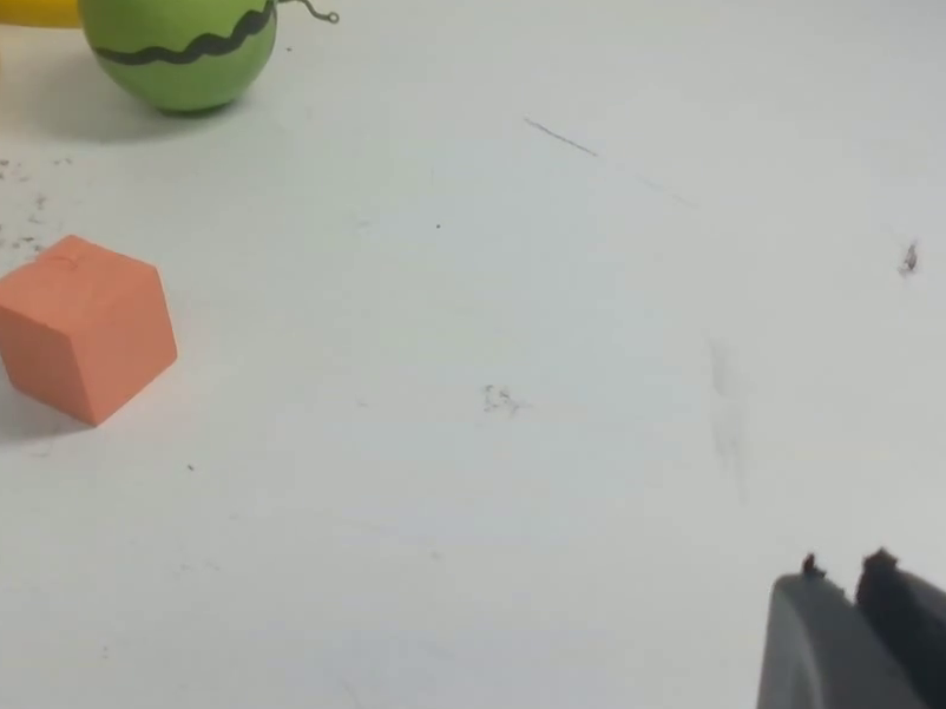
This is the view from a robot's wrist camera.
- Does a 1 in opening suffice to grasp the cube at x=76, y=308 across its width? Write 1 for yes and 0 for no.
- 0
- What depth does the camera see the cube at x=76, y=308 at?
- Around 29.1 cm
